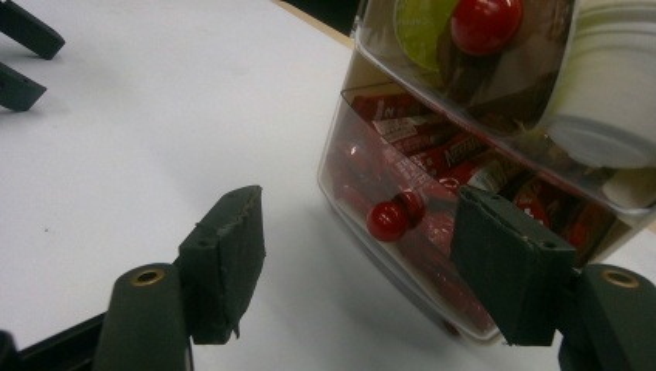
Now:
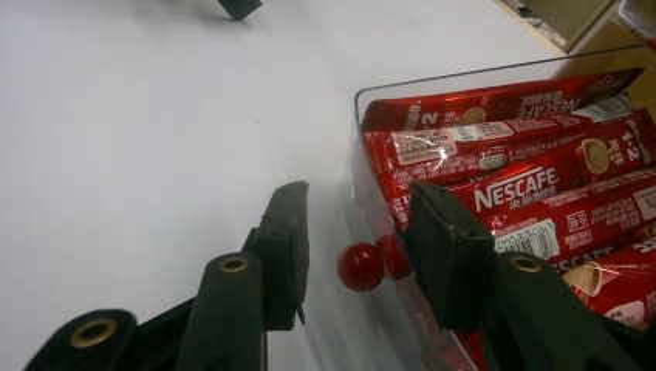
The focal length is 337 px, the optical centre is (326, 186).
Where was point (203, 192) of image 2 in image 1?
out of view
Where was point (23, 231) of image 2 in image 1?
out of view
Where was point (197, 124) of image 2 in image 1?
out of view
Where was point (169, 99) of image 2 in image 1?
out of view
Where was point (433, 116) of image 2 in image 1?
moved
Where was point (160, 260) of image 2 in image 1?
out of view
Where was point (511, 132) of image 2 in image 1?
moved
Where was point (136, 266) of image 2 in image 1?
out of view
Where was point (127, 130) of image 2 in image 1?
out of view
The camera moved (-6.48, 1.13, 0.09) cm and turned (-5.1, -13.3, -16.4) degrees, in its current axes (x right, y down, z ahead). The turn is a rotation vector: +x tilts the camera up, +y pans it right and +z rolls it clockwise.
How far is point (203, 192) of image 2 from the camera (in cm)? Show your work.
In image 1: out of view, so can't triangulate
Depth by eye ≈ 14.9 cm
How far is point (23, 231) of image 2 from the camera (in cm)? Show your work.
In image 1: out of view, so can't triangulate
Depth by eye ≈ 12.2 cm
